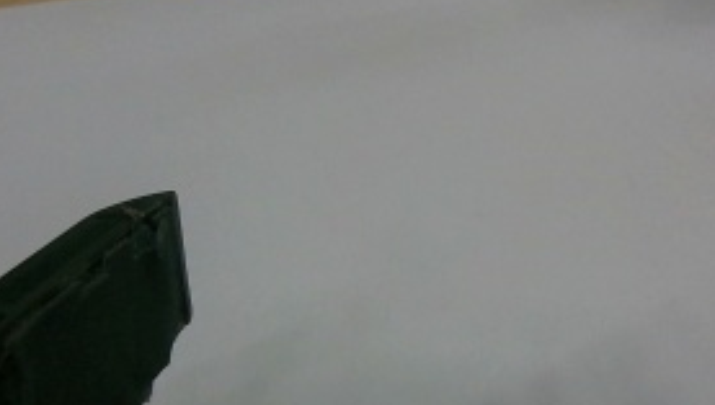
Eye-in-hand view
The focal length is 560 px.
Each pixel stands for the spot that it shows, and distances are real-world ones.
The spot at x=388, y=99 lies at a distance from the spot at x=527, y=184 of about 0.085 metres.
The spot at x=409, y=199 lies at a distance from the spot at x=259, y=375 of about 0.088 metres.
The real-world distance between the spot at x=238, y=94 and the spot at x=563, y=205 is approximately 0.162 metres.
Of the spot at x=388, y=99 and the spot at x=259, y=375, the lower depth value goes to the spot at x=259, y=375.
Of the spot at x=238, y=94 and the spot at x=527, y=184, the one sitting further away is the spot at x=238, y=94.
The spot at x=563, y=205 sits 0.214 metres from the camera.
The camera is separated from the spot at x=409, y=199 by 0.219 metres.
